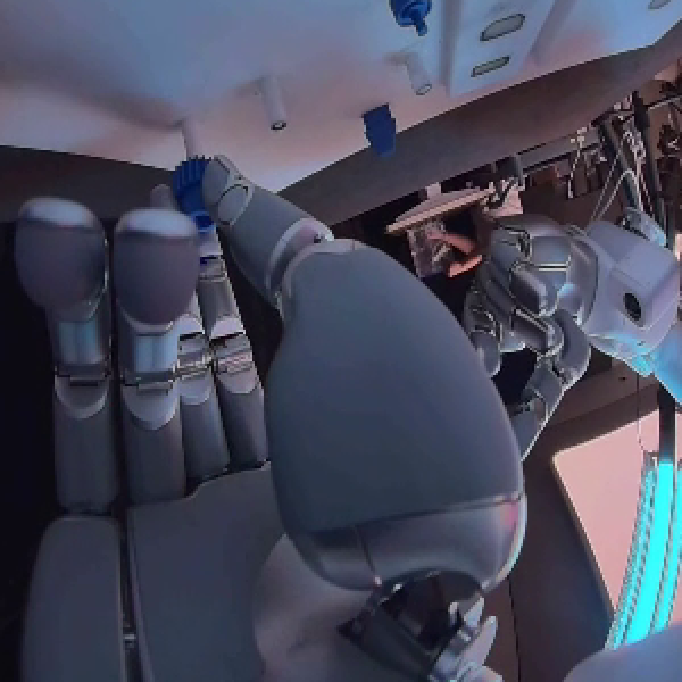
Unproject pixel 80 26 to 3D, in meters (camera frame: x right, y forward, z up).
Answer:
(-0.066, 0.043, 0.066)

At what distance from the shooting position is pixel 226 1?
0.204 feet

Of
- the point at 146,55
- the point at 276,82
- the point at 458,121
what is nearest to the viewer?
the point at 146,55

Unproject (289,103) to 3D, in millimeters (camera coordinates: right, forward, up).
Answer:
(-23, 135, 96)

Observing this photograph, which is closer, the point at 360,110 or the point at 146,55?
the point at 146,55

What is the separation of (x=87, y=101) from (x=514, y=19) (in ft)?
0.59

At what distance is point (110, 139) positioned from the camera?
95mm

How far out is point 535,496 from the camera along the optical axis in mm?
1906

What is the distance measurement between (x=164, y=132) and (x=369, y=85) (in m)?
0.11

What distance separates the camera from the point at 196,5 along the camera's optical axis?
5.9 cm

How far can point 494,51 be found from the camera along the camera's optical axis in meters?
0.12

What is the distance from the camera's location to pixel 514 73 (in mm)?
157

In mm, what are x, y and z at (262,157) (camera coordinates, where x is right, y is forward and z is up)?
(-51, 188, 100)

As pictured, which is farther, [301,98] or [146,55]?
[301,98]

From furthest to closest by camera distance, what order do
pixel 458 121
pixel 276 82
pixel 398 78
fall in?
pixel 458 121
pixel 398 78
pixel 276 82

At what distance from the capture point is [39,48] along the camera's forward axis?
0.04m

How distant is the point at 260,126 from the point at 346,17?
0.247 feet

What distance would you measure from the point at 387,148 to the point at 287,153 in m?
0.07

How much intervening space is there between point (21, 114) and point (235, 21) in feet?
0.26

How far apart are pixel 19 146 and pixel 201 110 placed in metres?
0.08

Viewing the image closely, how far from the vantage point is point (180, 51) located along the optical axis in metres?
0.07

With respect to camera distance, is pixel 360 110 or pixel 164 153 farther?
pixel 360 110

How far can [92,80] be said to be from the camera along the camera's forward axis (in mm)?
62
